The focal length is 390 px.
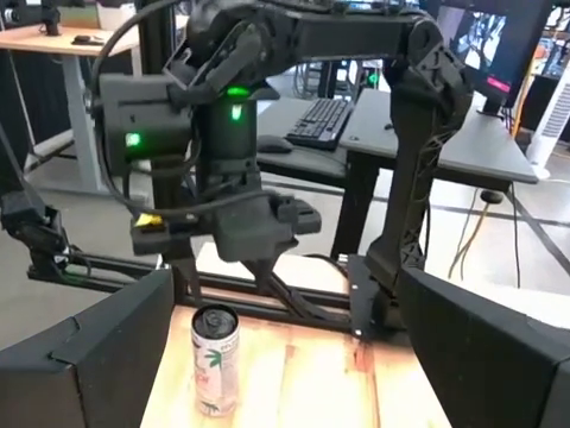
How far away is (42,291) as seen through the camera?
171.7 cm

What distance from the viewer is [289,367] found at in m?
0.576

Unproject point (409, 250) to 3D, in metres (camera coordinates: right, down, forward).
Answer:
(0.175, 0.052, 0.562)

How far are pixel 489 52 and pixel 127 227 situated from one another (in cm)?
195.7

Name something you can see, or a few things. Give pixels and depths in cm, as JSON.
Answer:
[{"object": "keyboard", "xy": [320, 117], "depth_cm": 127.6}]

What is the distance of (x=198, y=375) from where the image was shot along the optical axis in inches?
17.91

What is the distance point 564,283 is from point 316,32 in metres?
2.463

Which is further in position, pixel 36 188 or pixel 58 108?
pixel 58 108

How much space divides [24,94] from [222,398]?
2941mm

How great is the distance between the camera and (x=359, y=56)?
36.4cm

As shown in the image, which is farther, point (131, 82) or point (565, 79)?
point (565, 79)

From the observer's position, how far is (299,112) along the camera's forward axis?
4.379 feet

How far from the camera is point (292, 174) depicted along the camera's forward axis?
106.7cm

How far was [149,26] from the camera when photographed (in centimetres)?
42.5

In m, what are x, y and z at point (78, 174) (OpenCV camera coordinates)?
(-1.522, -0.293, 2.704)

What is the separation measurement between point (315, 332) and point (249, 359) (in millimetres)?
123

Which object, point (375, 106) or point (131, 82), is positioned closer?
point (131, 82)

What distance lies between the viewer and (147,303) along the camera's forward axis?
82mm
